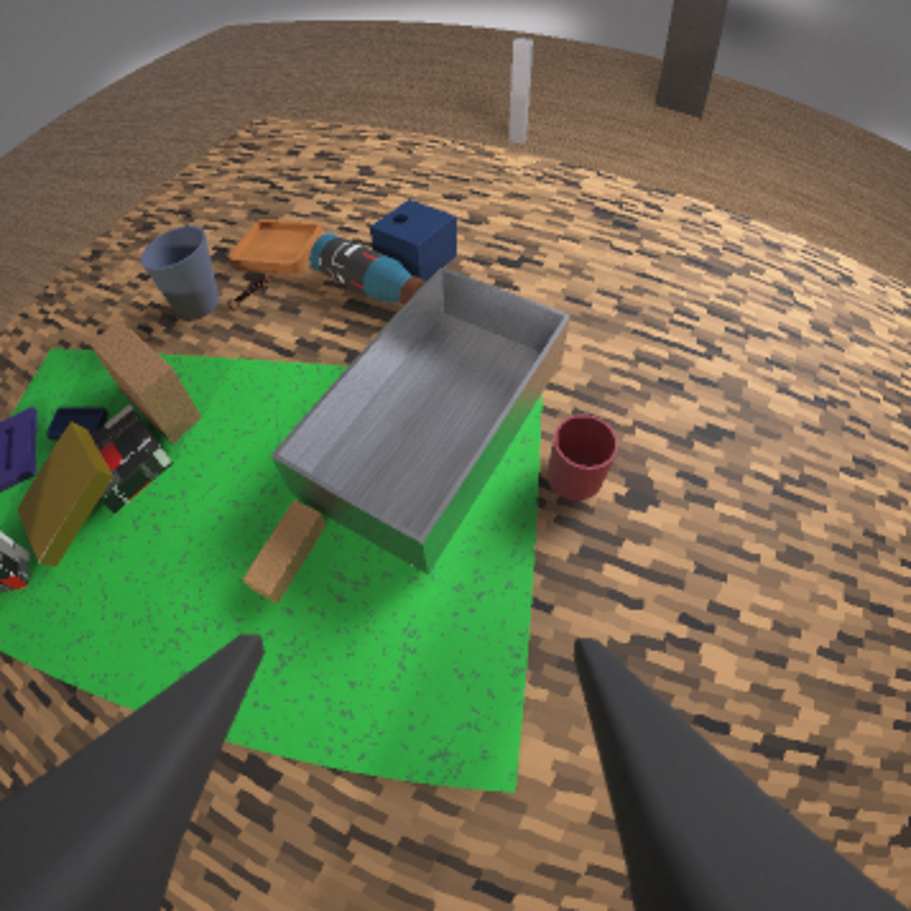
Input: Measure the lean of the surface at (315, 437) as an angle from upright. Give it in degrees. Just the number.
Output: 1
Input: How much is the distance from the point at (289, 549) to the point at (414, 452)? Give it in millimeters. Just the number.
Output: 125
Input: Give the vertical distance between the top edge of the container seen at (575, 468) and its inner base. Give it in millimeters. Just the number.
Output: 45
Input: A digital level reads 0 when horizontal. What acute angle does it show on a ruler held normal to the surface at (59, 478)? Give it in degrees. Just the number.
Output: 70
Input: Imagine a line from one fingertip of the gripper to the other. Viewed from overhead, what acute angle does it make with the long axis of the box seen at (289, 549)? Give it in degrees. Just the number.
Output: 65
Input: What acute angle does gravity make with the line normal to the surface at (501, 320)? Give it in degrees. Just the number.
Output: 89
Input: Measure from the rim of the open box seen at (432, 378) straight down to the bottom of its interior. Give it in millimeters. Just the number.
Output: 53
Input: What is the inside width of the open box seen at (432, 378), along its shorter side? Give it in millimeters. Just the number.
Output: 119
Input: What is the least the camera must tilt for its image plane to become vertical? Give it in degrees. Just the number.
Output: 58
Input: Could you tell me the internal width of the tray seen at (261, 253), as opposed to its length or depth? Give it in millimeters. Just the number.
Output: 71
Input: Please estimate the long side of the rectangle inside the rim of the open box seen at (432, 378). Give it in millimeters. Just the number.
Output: 223
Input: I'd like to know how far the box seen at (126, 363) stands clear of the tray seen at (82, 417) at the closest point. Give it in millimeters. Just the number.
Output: 24
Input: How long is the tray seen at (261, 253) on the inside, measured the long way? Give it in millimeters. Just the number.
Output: 84
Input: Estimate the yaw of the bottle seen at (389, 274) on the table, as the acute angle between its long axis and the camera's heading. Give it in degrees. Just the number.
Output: 53
